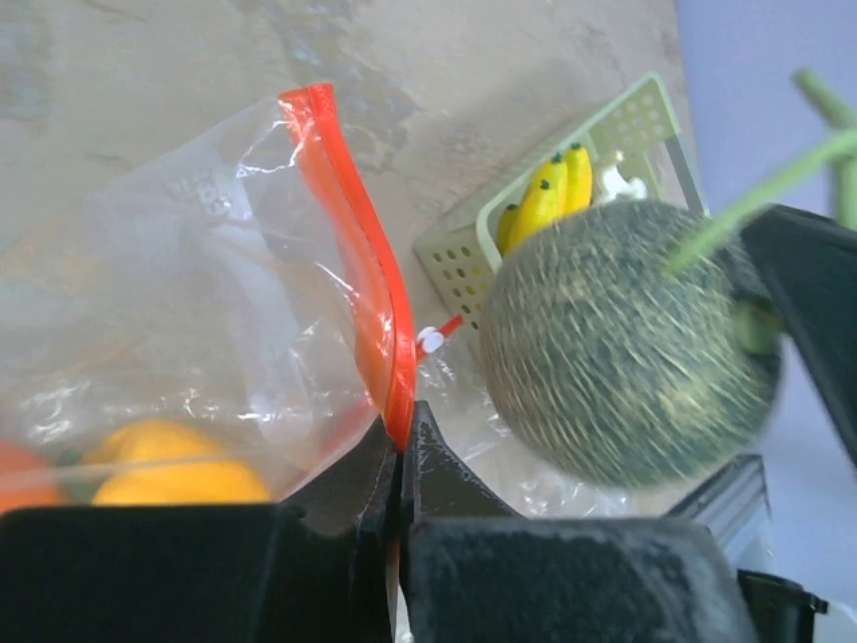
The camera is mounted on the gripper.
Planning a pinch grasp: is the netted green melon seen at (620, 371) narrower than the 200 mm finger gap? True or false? true
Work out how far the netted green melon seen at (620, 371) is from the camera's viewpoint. It's 16.7 cm away.
